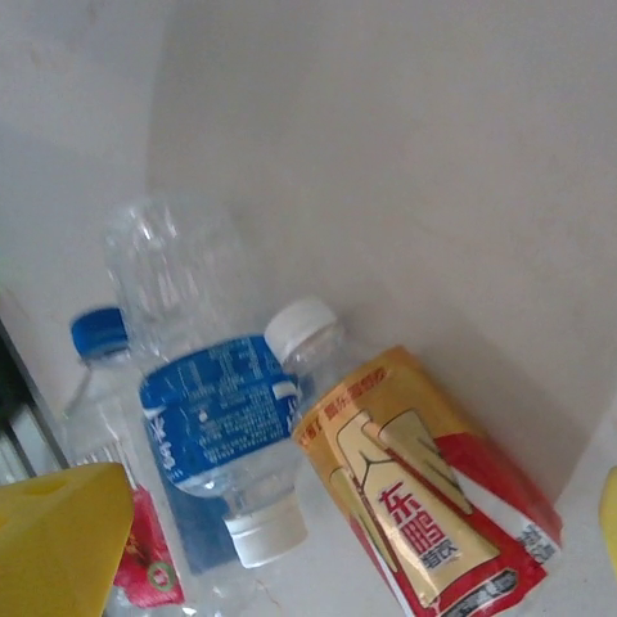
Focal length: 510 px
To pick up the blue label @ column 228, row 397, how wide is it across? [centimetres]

About 5.9 centimetres.

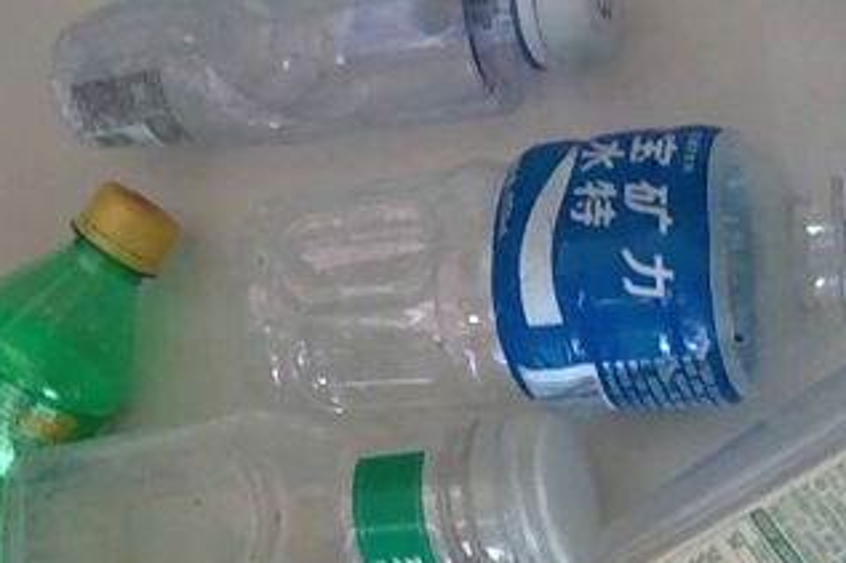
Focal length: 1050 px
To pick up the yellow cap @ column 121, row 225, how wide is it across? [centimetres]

About 2.8 centimetres.

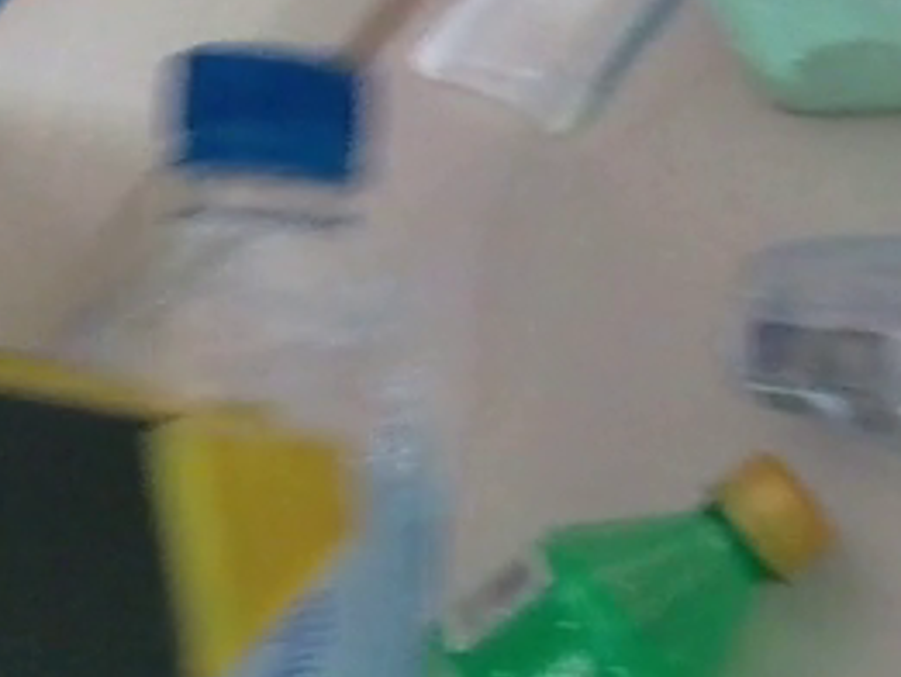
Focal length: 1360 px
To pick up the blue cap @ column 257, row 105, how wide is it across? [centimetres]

About 1.8 centimetres.

